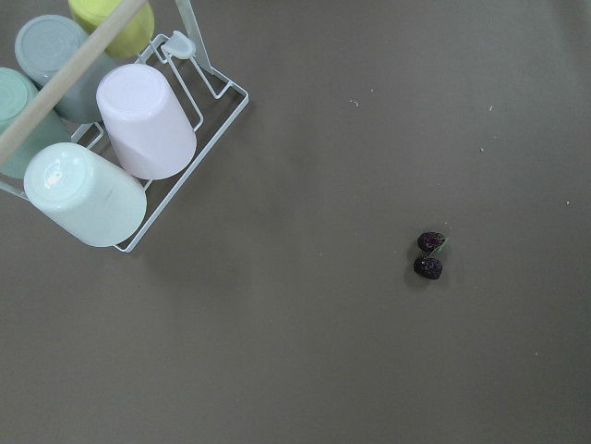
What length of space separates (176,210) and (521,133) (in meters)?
0.417

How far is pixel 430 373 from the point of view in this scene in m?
0.463

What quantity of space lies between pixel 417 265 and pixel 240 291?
196 millimetres

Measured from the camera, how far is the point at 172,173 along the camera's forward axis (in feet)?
1.316

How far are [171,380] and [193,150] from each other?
0.241 meters

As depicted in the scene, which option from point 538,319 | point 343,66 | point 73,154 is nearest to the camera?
point 73,154

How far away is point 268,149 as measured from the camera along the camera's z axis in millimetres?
500

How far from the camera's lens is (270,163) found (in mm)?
497

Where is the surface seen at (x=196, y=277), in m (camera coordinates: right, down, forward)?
(-0.109, 0.058, 0.471)

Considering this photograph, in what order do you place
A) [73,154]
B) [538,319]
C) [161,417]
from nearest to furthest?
1. [73,154]
2. [161,417]
3. [538,319]

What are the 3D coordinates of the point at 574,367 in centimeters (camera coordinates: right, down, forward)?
(30.7, 15.7, 47.0)

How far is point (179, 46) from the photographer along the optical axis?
34.6 centimetres

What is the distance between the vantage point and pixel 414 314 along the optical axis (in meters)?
0.474

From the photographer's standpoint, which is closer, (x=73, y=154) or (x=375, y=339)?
(x=73, y=154)

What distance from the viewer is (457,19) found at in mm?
539

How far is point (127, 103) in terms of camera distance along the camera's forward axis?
33.5 centimetres

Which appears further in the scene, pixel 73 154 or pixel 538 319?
pixel 538 319

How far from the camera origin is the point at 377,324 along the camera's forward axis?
0.470 metres

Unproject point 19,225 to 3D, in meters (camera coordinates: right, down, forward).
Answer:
(-0.305, 0.001, 0.474)

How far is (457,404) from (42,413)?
0.435 m

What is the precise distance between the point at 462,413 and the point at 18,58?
53.4cm

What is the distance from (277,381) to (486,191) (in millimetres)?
319

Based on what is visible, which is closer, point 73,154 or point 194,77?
point 73,154
